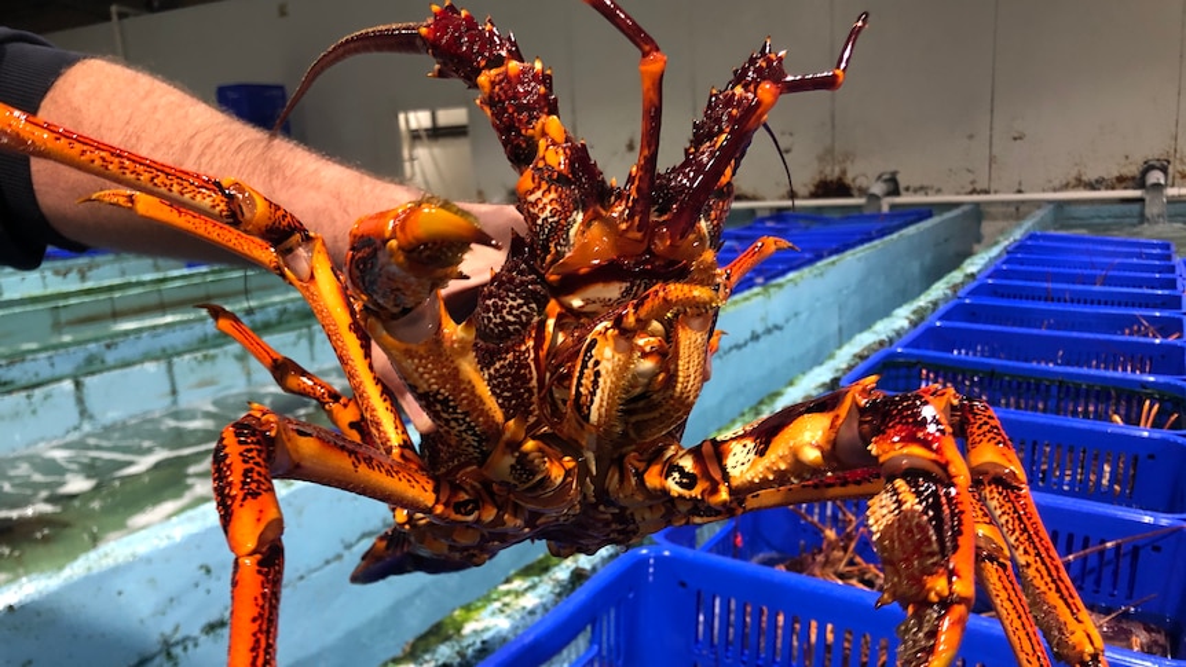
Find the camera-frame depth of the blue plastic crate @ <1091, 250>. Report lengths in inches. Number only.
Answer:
129.5
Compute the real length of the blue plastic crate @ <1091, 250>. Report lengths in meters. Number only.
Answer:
0.580
